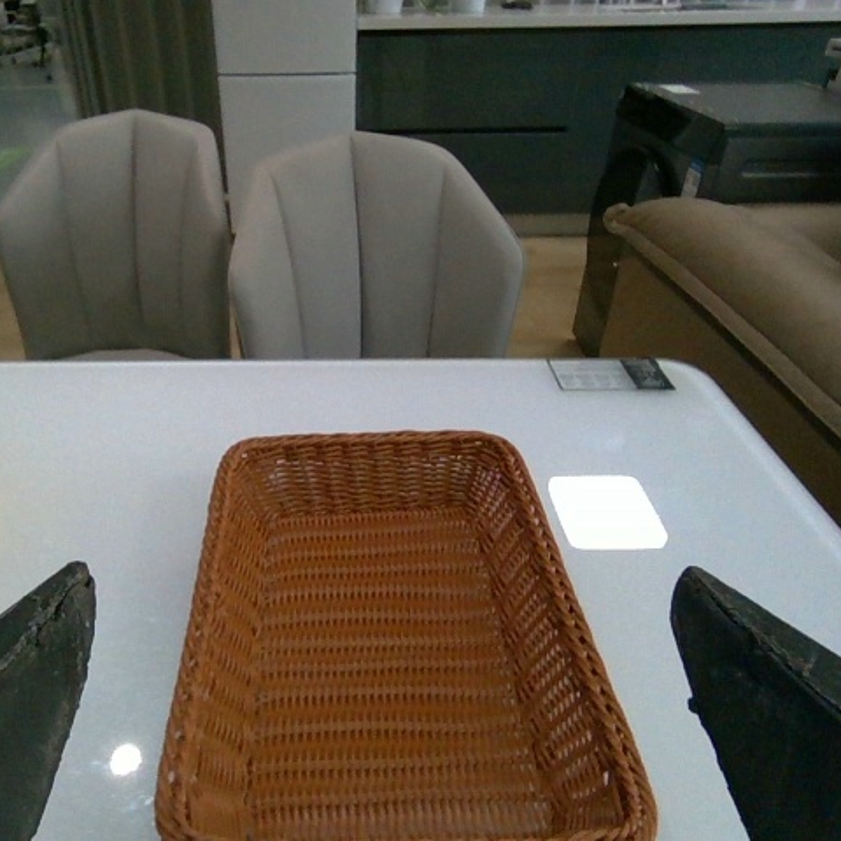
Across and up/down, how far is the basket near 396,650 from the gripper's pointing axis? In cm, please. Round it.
Right 4cm / down 30cm
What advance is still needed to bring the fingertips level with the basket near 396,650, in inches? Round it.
Approx. 10in
